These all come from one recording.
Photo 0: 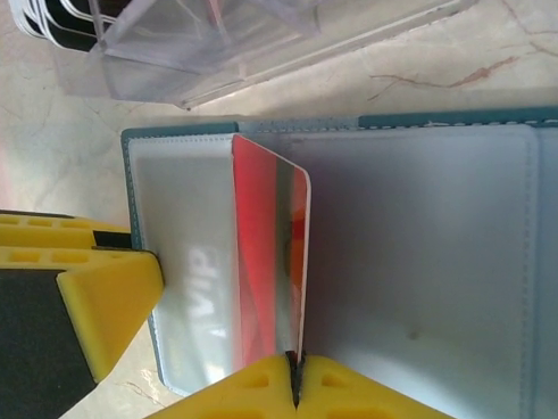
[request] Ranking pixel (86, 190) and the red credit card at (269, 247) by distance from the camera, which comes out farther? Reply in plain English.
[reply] Looking at pixel (86, 190) and the red credit card at (269, 247), the one further back is pixel (86, 190).
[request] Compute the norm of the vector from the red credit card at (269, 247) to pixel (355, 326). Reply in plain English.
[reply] distance from the red credit card at (269, 247) to pixel (355, 326) is roughly 2.9 cm
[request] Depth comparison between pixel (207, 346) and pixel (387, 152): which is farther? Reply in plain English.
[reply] As for pixel (207, 346) and pixel (387, 152), the farther away is pixel (207, 346).
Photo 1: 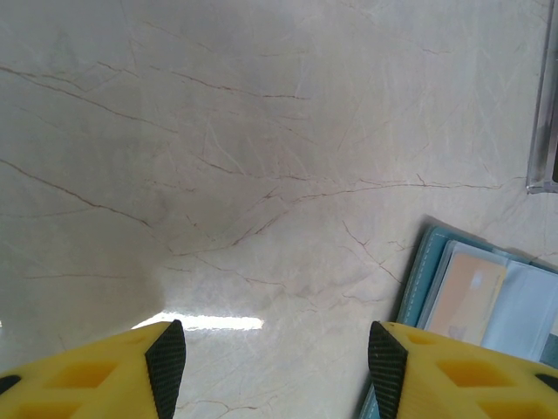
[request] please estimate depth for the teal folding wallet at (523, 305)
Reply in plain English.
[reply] The distance from the camera to the teal folding wallet at (523, 305) is 20.0 cm.
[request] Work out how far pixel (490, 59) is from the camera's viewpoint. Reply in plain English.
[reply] From the lens, pixel (490, 59) is about 15.2 cm away.
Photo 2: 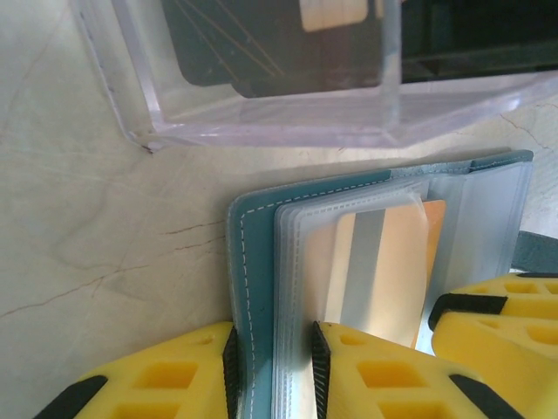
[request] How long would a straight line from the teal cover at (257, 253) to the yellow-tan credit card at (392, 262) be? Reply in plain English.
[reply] The real-world distance between the teal cover at (257, 253) and the yellow-tan credit card at (392, 262) is approximately 4.9 cm.
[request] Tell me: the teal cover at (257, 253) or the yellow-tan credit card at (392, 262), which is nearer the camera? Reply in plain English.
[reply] Between the teal cover at (257, 253) and the yellow-tan credit card at (392, 262), the one closer to the camera is the teal cover.
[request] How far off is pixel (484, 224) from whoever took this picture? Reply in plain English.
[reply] The distance from the camera to pixel (484, 224) is 14.7 cm.
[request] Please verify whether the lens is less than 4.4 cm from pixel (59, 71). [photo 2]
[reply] no
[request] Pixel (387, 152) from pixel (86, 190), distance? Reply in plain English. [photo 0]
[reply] In the real scene, pixel (387, 152) and pixel (86, 190) are separated by 15.7 cm, point to point.
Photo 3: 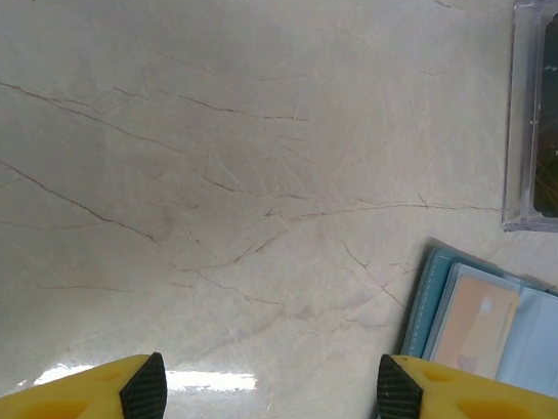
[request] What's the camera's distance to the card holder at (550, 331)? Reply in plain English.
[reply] In camera coordinates, the card holder at (550, 331) has a depth of 22.1 cm.
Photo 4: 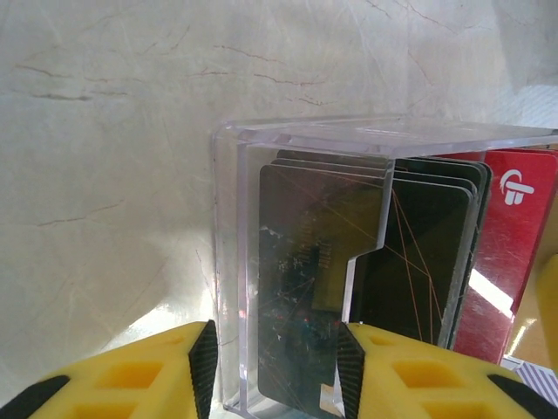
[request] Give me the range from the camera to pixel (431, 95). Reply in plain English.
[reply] The estimated depth of pixel (431, 95) from the camera is 16.2 cm.
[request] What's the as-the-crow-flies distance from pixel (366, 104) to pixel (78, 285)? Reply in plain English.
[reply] A string stretched from pixel (366, 104) to pixel (78, 285) would measure 11.5 cm.
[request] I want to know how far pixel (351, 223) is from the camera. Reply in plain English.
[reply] Relative to the camera, pixel (351, 223) sits at a depth of 9.0 cm.
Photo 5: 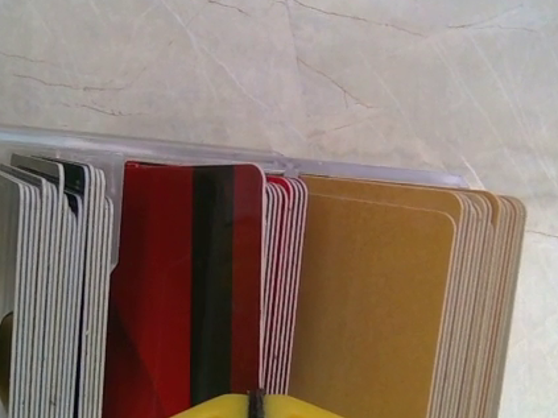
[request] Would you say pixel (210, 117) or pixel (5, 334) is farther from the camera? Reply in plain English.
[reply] Comparing how far pixel (210, 117) and pixel (5, 334) are from the camera, the farther is pixel (210, 117).
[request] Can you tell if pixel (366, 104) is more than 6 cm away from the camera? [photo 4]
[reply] yes
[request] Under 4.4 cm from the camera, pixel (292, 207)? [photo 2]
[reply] no
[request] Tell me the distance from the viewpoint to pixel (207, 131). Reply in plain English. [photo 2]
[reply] The range from the camera to pixel (207, 131) is 6.9 cm.
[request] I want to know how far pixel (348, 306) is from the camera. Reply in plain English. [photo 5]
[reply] Pixel (348, 306) is at a depth of 10.0 cm.
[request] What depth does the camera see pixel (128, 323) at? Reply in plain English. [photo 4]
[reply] Along the camera's viewing axis, pixel (128, 323) is 9.5 cm out.
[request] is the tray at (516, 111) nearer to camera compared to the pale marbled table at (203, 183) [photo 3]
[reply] no
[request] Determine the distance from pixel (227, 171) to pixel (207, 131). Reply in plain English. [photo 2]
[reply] The segment joining pixel (227, 171) and pixel (207, 131) has a length of 1.2 cm.
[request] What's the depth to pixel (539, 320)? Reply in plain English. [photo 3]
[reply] The camera is separated from pixel (539, 320) by 21.3 cm.
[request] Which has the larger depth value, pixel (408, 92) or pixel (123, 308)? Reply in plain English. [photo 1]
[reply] Of pixel (408, 92) and pixel (123, 308), the one farther from the camera is pixel (408, 92).
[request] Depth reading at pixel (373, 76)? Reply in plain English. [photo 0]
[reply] Along the camera's viewing axis, pixel (373, 76) is 9.9 cm out.
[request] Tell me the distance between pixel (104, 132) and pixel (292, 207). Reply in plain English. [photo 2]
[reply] The segment joining pixel (104, 132) and pixel (292, 207) has a length of 4.3 cm.
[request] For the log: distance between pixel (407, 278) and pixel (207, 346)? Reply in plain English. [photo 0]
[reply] The vector from pixel (407, 278) to pixel (207, 346) has a length of 8.2 cm.
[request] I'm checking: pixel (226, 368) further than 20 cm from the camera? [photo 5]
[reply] no
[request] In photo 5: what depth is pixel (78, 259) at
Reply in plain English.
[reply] Pixel (78, 259) is at a depth of 9.2 cm.
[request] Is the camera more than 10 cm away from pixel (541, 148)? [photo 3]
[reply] yes
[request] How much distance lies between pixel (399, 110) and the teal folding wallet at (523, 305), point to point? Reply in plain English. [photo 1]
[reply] The Euclidean distance from pixel (399, 110) to the teal folding wallet at (523, 305) measures 15.3 cm.
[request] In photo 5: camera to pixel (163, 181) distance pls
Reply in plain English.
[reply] Measured from the camera, pixel (163, 181) is 10.1 cm away.
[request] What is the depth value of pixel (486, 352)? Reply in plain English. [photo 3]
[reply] As far as I can tell, pixel (486, 352) is 19.4 cm from the camera.
